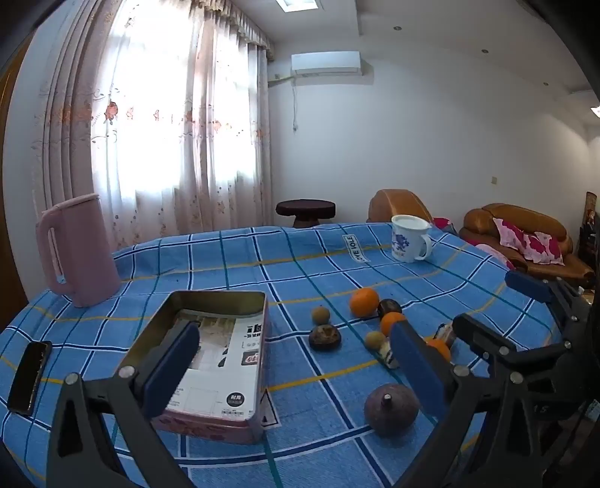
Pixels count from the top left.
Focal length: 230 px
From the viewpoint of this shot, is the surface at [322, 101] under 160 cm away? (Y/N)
N

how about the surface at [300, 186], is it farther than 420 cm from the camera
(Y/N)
N

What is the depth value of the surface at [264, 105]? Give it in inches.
83.9 in

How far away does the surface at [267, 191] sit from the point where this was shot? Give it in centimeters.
250.2 cm

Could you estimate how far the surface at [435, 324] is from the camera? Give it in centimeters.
28.6 cm

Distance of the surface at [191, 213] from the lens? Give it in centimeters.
139.6 cm

